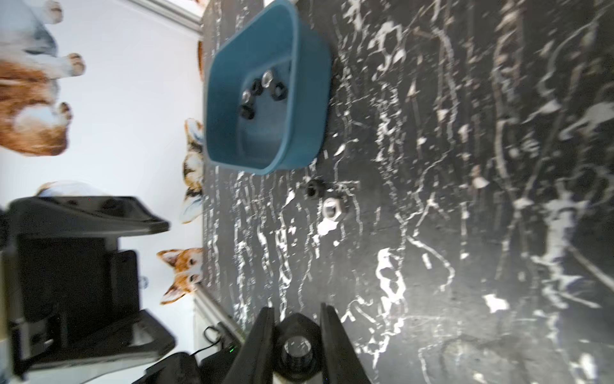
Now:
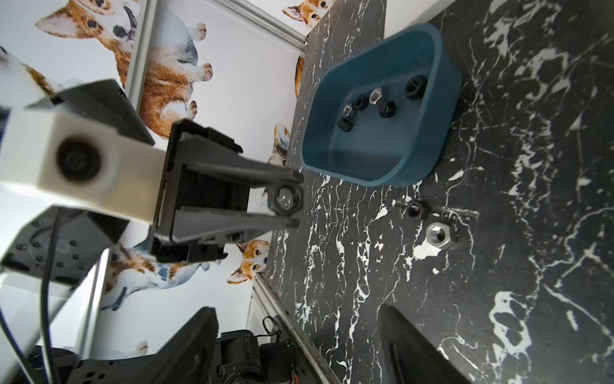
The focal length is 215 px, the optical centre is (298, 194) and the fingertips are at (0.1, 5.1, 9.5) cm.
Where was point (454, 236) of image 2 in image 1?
[344, 207]
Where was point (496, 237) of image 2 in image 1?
[373, 201]
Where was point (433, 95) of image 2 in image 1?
[299, 73]
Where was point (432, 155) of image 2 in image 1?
[315, 133]
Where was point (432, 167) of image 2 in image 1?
[320, 145]
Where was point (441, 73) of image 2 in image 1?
[303, 49]
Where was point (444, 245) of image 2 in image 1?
[337, 217]
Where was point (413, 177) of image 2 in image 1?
[304, 157]
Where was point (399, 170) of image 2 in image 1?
[282, 153]
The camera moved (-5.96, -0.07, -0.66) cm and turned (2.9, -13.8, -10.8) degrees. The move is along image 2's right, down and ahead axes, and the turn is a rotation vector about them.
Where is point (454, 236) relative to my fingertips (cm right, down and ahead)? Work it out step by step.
Same point in image 1: (344, 207)
Lens distortion: small
Without the rotation = (344, 207) rotated by (-2.9, 13.8, 10.8) degrees = (398, 234)
Disparity in x = 398 - 454 = -56 px
Pixels from centre = 398 - 298 = 100 px
Depth = (focal length · move right - pixels from centre · move ahead) / disparity = (215 · (-5.96) - 100 · (-0.66)) / (-56) = (-1281.4 - (-66)) / (-56) = -1215.4 / (-56) = 21.7 cm
Right of the camera ≈ 15.9 cm
Down from the camera ≈ 3.9 cm
Offset = (right, down, depth) - fingertips = (15.9, 3.9, 21.7) - (0.1, 5.1, 9.5) = (15.8, -1.2, 12.2) cm
Between the fingers? no
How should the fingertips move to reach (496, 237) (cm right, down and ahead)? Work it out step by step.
Same point in image 1: (373, 201)
Lens distortion: small
Without the rotation = (373, 201) rotated by (-2.9, 13.8, 10.8) degrees = (434, 235)
Disparity in x = 434 - 496 = -62 px
Pixels from centre = 434 - 298 = 136 px
Depth = (focal length · move right - pixels from centre · move ahead) / disparity = (215 · (-5.96) - 136 · (-0.66)) / (-62) = (-1281.4 - (-89.76)) / (-62) = -1191.64 / (-62) = 19.2 cm
Right of the camera ≈ 17.8 cm
Down from the camera ≈ 3.5 cm
Offset = (right, down, depth) - fingertips = (17.8, 3.5, 19.2) - (0.1, 5.1, 9.5) = (17.7, -1.6, 9.7) cm
Between the fingers? no
